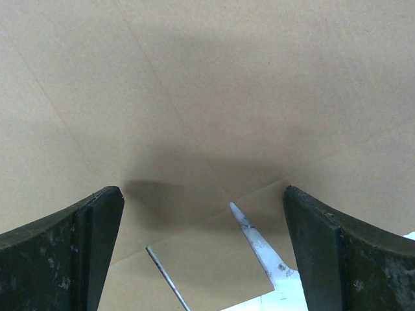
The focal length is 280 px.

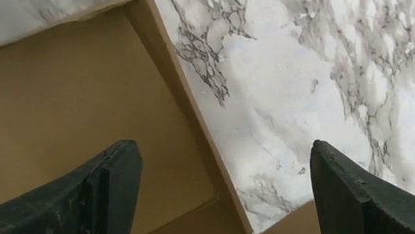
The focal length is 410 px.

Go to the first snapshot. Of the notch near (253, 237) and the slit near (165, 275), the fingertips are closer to the notch.
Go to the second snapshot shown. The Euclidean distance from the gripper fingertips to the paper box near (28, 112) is 18.4 cm.
